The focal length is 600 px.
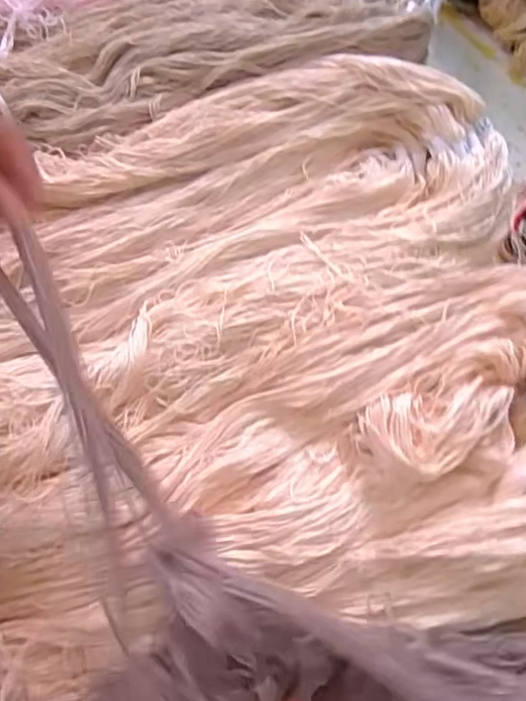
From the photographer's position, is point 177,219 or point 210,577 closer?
point 210,577

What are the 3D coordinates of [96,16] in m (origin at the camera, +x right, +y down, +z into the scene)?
(-0.165, -0.328, 0.529)

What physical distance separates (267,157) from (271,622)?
344 millimetres

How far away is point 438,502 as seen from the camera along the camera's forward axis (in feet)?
1.556

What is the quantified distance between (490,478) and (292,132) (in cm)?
30.8

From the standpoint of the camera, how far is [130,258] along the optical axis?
48.8 cm

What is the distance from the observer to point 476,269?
48.5cm

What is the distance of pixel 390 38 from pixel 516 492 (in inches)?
15.42

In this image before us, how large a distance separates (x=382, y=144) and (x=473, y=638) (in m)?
0.376

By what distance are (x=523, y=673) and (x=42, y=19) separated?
65.9 centimetres

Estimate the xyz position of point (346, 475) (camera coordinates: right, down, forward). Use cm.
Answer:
(5.9, 8.3, 47.5)

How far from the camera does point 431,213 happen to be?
487 mm

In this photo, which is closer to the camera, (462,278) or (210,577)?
(210,577)

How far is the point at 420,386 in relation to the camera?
469mm

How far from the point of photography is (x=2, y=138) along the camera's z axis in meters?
0.334

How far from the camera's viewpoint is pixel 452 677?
45.1cm

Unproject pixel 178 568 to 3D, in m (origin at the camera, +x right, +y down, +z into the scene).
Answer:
(-0.055, 0.131, 0.425)

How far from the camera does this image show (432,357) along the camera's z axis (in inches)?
18.54

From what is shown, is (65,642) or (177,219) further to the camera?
(177,219)

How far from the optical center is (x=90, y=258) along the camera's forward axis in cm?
48.2

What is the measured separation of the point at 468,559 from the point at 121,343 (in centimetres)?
28.9
